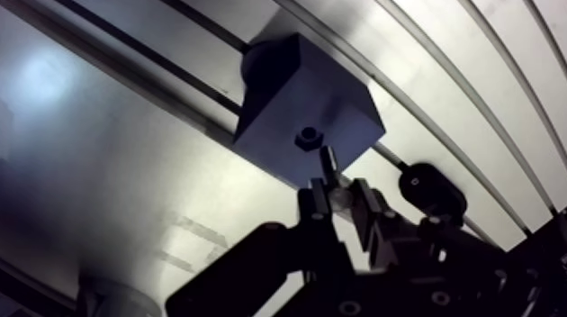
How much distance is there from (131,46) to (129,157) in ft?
0.365

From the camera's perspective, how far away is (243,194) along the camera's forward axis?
342 millimetres

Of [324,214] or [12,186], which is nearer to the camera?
[324,214]

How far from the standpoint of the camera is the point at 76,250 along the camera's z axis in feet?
1.374

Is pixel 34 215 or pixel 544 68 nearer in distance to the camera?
pixel 544 68

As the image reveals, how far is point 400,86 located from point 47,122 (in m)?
0.341

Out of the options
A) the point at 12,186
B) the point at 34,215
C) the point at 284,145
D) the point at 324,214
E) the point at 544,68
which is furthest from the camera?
the point at 34,215

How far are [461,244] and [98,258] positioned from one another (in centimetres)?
46.7

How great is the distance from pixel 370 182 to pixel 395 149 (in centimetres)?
4.4

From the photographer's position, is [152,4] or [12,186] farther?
[12,186]

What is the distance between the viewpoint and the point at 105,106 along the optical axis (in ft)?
0.920

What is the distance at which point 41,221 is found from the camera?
15.14 inches

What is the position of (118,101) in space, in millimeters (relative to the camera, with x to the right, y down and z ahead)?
(-145, -50, 276)

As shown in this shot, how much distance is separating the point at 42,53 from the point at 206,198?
0.715ft

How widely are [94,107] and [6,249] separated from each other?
1.303 feet

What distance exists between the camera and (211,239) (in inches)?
15.17

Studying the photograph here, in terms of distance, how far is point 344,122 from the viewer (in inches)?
8.68

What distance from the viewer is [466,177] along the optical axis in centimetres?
33.7

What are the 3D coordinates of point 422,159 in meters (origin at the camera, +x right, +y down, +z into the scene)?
(0.138, 0.001, 0.323)

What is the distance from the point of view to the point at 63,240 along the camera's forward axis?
407 millimetres

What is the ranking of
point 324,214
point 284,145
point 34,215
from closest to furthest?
point 324,214
point 284,145
point 34,215

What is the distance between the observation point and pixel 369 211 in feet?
0.474

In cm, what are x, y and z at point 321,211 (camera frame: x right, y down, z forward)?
(1.6, 2.2, 14.2)
